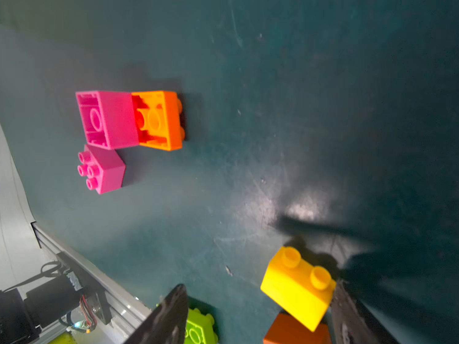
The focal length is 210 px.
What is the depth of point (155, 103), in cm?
12.5
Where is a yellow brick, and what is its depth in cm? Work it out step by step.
Pixel: (300, 285)
Endpoints: (283, 308), (313, 266)
Apparent size = √((313 - 283)² + (308 - 266)²) = 52 px
True size ≈ 2.5 cm
Depth = focal length · true size / apparent size = 210 · 2.5 / 52 = 10.1 cm
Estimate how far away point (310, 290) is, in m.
0.095
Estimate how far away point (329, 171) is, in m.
0.094
